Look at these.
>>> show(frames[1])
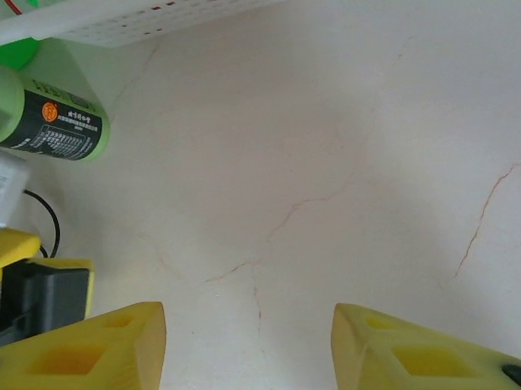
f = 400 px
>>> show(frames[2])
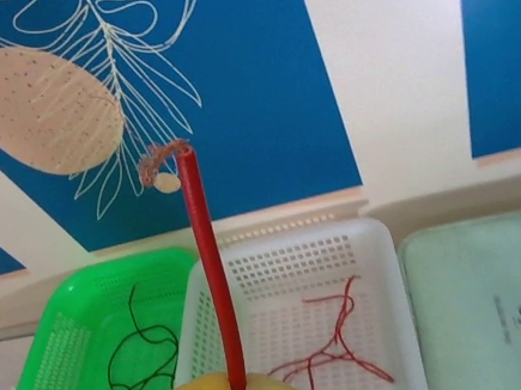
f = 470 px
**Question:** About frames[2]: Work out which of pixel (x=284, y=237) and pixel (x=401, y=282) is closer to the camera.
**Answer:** pixel (x=401, y=282)

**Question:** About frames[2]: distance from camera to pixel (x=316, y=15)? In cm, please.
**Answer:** 43.5

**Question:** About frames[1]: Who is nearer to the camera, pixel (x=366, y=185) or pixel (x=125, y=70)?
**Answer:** pixel (x=366, y=185)

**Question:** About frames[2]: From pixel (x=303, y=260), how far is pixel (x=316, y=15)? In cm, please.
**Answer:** 30.8

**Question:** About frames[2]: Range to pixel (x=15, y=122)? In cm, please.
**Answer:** 52.4

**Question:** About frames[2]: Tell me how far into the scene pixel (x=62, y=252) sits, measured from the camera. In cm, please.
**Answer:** 70.1

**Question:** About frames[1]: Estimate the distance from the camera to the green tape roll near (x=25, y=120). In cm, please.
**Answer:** 23.3

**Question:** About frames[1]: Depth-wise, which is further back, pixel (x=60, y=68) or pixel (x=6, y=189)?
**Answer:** pixel (x=60, y=68)

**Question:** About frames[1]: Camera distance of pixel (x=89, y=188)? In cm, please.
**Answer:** 30.9

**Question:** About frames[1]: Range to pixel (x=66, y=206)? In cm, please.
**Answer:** 31.4

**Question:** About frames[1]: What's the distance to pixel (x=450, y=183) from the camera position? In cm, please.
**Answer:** 23.7

